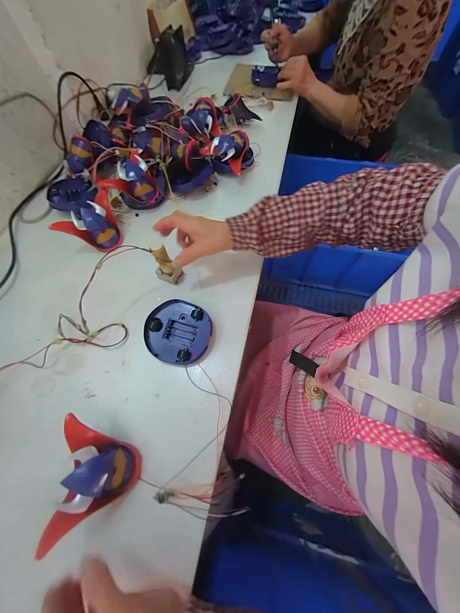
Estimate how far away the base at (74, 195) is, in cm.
52.5
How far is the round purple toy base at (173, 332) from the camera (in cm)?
38.0
